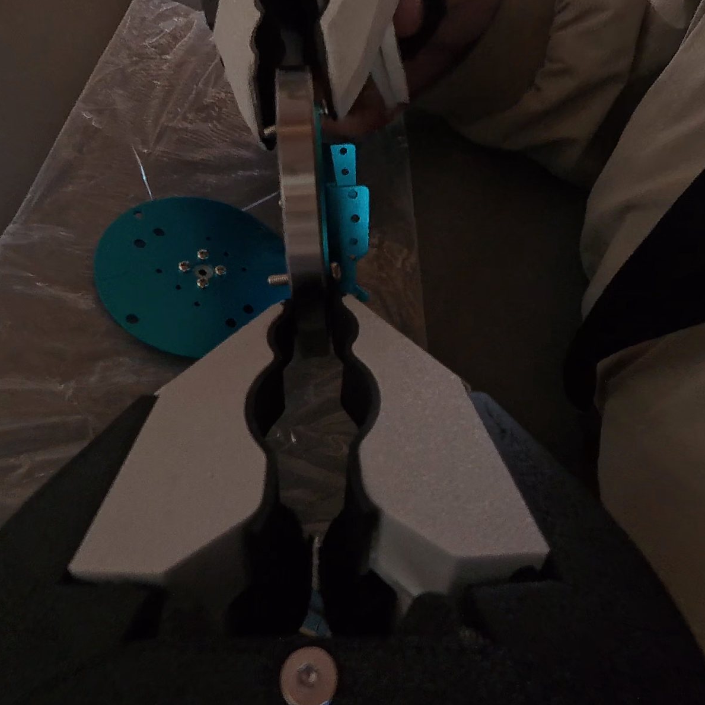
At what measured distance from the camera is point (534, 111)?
0.990 feet

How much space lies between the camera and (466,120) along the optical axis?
1.035 ft

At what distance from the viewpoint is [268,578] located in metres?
0.148

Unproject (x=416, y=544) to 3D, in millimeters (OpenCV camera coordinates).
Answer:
(9, 27, 69)

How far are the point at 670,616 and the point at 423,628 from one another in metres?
0.031

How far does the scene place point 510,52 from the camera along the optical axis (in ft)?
0.914

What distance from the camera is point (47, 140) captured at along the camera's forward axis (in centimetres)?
19.6

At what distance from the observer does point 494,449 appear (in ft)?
0.278

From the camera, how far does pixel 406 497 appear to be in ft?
0.247

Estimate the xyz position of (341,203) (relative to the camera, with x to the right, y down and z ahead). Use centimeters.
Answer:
(-0.4, -4.6, 14.5)

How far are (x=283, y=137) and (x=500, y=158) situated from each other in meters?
0.255

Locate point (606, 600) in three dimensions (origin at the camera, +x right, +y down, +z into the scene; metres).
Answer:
(0.032, 0.032, 0.064)

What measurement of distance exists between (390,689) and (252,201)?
211 millimetres

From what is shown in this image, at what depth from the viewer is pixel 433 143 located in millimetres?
311

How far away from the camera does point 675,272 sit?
189 millimetres
